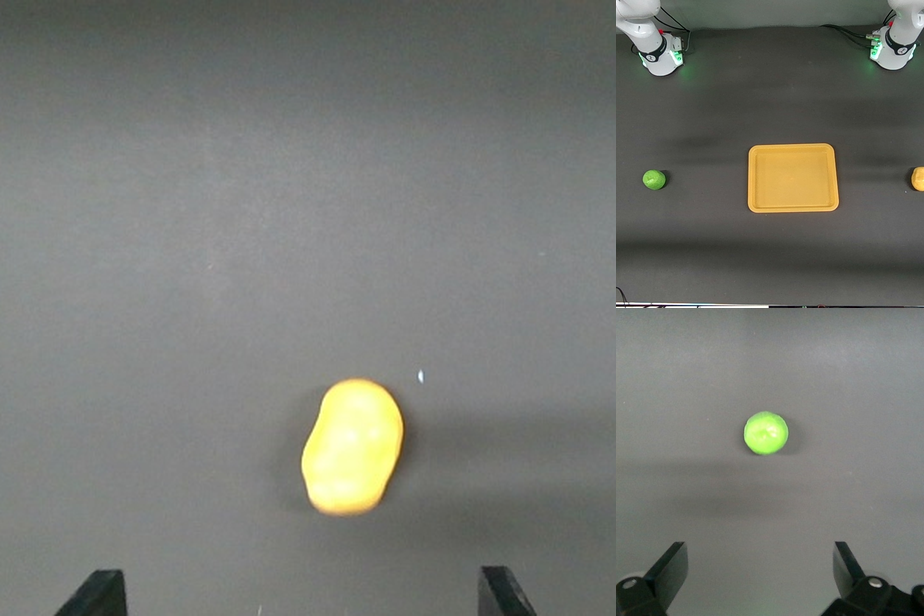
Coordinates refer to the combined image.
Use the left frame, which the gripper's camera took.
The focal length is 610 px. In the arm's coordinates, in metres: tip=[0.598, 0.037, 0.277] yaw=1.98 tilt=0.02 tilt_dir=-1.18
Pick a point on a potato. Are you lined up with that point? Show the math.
Potato: at (352, 446)
Where the gripper would land: (333, 443)
Offset right in the image: about 0.013 m
Offset up in the image: about -0.001 m
Image right, in the arm's axes = (cos(yaw), sin(yaw)) = (cos(1.98), sin(1.98)) = (-0.398, 0.917)
Image up, in the arm's axes = (-sin(yaw), cos(yaw)) = (-0.917, -0.398)
Move = offset right * image right + offset up * image up = 0.013 * (-0.398, 0.917) + (-0.001) * (-0.917, -0.398) = (-0.004, 0.012) m
Goal = tip + move = (0.598, 0.037) + (-0.004, 0.012) = (0.594, 0.049) m
Distance to move = sqrt((-0.004)^2 + 0.012^2) = 0.013 m
Lined up (within 0.02 m)? 0.013 < 0.02, so yes
